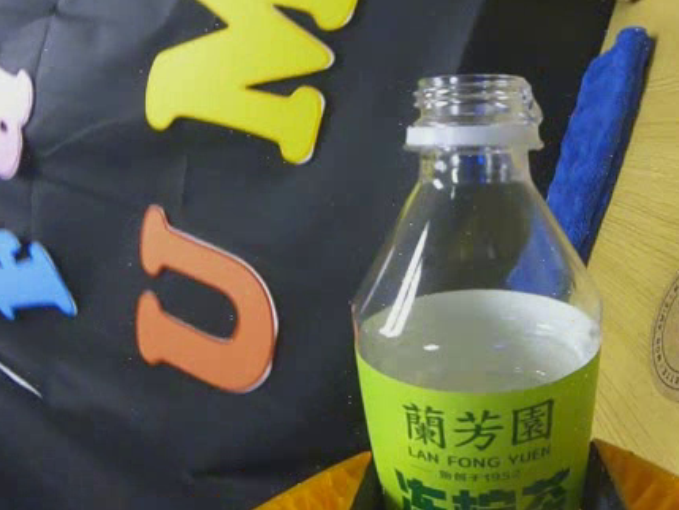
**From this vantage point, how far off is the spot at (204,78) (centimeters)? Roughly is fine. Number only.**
66

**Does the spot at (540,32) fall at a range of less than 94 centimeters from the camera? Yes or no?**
yes

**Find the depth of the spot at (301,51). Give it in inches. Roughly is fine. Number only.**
24

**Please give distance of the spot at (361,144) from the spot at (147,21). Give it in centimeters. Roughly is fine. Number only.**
41

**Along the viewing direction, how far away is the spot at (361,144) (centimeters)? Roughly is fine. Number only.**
63

